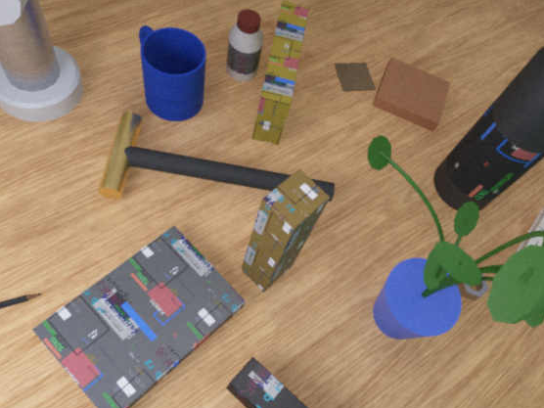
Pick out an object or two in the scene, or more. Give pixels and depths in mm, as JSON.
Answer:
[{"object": "box", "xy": [412, 94], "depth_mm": 738}, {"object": "mug", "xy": [172, 59], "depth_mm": 675}, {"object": "tile", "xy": [354, 76], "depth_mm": 761}, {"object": "bottle", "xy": [537, 111], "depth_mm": 501}]

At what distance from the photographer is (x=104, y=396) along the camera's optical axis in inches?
19.37

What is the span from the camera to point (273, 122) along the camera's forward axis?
2.105 ft

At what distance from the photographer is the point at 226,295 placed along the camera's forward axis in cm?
55.5

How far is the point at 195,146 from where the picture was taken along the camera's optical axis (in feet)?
2.173

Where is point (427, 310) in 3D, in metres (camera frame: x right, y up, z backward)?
(0.166, -0.114, -0.522)

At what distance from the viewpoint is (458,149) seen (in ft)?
2.089

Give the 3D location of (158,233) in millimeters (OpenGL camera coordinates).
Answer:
(-133, -35, -600)

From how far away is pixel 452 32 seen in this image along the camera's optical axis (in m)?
0.847

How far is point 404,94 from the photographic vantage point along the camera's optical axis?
0.735 metres

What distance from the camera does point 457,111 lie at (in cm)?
76.7
